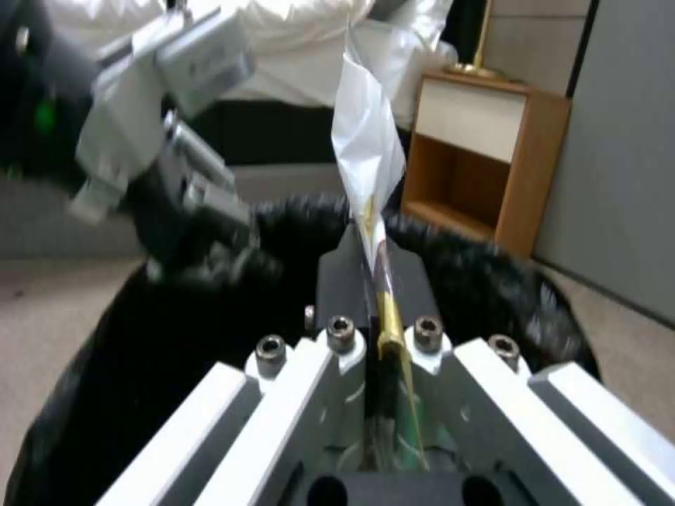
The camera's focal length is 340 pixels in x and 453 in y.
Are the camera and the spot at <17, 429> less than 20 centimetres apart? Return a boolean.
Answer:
False
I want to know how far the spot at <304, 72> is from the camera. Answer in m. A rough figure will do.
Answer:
0.92 metres.
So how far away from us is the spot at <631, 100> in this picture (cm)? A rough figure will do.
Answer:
98 centimetres.
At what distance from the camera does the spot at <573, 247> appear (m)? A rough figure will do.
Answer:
1.14 metres.
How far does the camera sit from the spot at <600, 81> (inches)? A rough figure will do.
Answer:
41 inches.
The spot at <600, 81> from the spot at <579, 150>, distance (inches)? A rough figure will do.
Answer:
6 inches.
